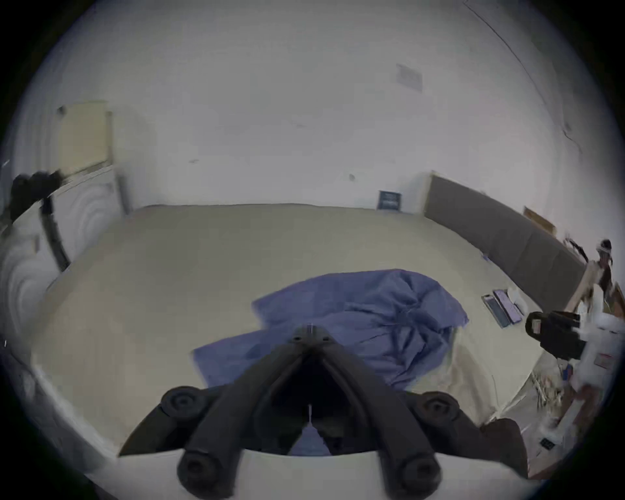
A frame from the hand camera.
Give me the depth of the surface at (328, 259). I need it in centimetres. 54.5 centimetres
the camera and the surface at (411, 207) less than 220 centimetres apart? yes
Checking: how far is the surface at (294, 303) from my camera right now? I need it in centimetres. 36.9 centimetres
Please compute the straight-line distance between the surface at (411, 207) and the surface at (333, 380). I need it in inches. 54.7 inches
